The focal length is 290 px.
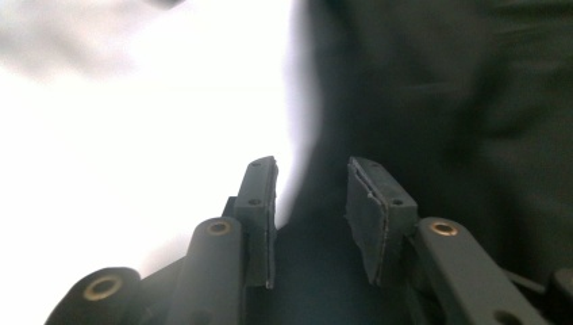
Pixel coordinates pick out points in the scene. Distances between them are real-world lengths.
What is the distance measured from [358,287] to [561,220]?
120 millimetres

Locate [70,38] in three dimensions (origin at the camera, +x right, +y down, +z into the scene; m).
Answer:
(-0.141, -0.081, 0.191)

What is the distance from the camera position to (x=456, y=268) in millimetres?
55

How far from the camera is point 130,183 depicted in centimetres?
14.9

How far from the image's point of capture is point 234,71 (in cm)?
18.8

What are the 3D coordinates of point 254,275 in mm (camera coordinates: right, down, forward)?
(-8, 29, 75)

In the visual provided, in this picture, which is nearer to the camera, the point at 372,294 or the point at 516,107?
the point at 372,294

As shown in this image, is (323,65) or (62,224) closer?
(62,224)

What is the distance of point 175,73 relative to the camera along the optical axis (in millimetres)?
184

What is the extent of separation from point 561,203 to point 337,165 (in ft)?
0.406

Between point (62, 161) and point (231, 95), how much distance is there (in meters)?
0.097

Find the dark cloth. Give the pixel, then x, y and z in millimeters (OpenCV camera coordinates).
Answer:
[438, 102], at (97, -38, 186)

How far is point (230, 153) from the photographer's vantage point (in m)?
0.160

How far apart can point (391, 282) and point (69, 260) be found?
0.446ft

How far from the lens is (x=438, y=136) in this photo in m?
0.174

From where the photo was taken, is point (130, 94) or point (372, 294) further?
point (130, 94)

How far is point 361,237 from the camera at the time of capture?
89 mm

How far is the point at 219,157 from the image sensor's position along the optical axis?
0.159 metres
